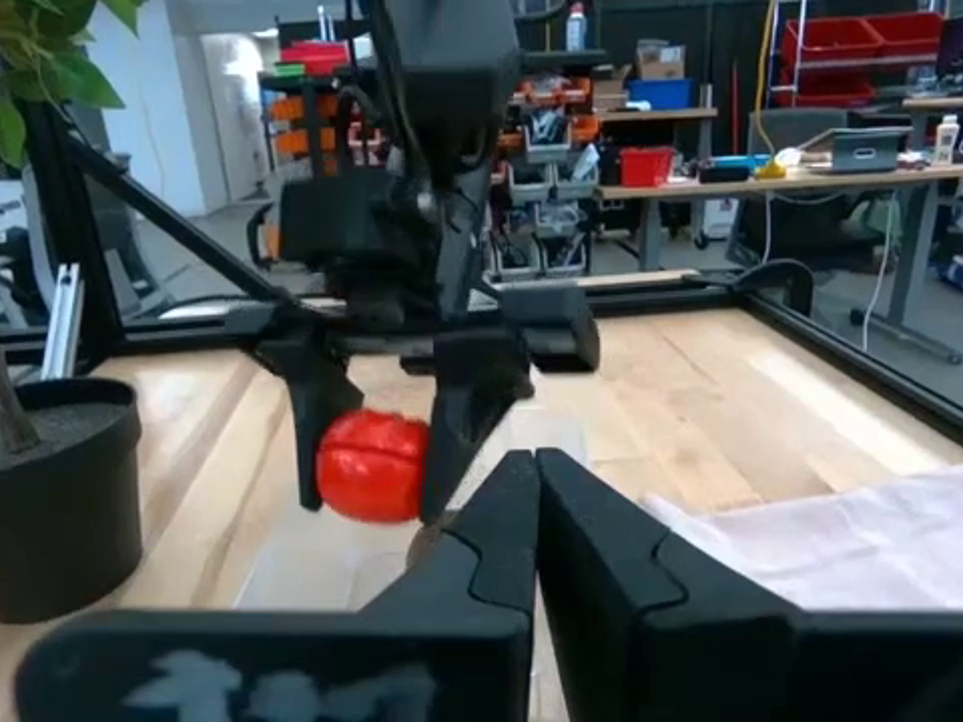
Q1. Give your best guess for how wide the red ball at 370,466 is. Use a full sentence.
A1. Width-wise, the red ball at 370,466 comes in at 44 millimetres.

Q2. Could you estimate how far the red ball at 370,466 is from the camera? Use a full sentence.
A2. The image puts the red ball at 370,466 at a depth of 266 millimetres.

